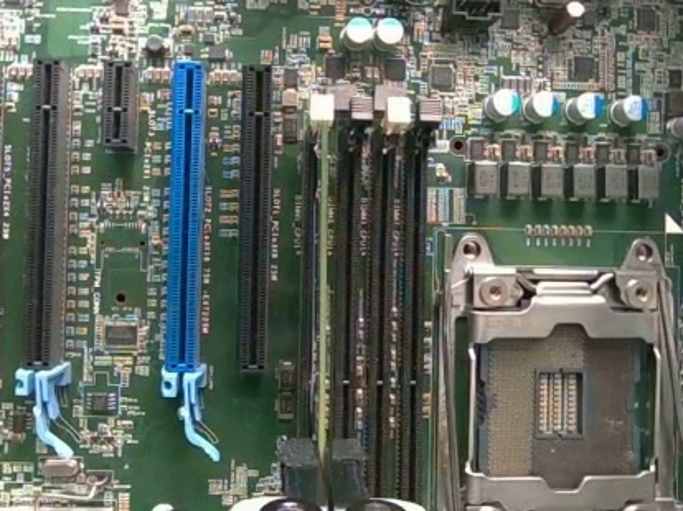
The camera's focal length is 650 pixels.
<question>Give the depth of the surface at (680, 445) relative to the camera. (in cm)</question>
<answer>21.6 centimetres.</answer>
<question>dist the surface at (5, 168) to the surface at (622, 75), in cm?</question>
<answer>19.7 centimetres.</answer>
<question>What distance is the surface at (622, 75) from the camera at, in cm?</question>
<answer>21.4 centimetres.</answer>
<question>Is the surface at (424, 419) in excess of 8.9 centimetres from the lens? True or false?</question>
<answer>True.</answer>
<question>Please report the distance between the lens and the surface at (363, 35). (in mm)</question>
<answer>193 millimetres.</answer>
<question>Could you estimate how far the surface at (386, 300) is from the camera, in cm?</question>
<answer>20.2 centimetres.</answer>
